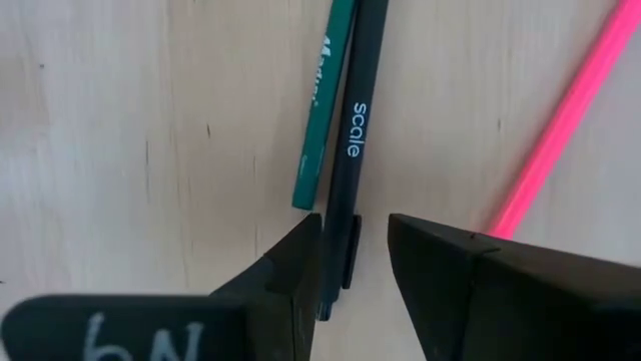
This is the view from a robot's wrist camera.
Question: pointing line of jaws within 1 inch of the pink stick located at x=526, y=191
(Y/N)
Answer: N

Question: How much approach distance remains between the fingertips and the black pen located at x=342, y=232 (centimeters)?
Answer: 0.5

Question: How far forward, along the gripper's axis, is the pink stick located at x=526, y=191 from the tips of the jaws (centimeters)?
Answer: 1.4

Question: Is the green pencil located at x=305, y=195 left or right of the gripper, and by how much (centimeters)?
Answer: left by 1.6

